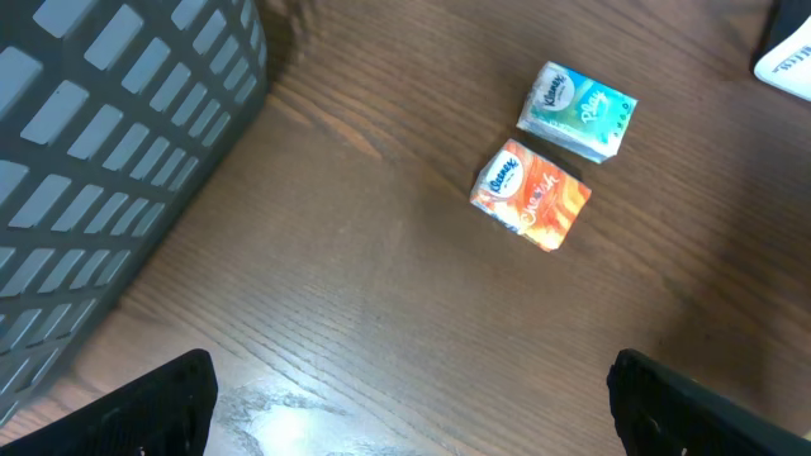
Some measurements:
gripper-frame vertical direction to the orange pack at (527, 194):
down
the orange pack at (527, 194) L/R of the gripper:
right
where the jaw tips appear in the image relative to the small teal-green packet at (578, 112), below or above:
below
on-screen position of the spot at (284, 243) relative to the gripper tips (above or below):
above
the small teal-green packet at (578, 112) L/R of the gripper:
right
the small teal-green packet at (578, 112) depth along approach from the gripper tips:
0.243 m
